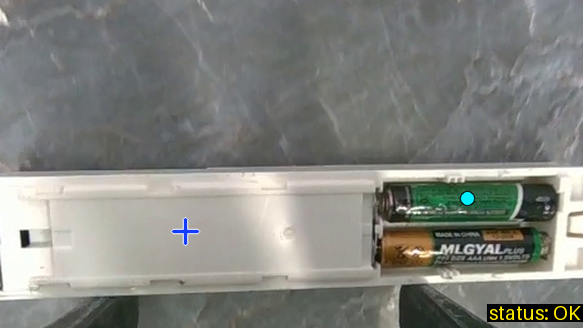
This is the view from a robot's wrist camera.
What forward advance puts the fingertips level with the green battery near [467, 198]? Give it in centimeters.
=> 0.8
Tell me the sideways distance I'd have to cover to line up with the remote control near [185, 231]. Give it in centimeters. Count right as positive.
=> -1.8
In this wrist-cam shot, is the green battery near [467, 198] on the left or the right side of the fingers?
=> right
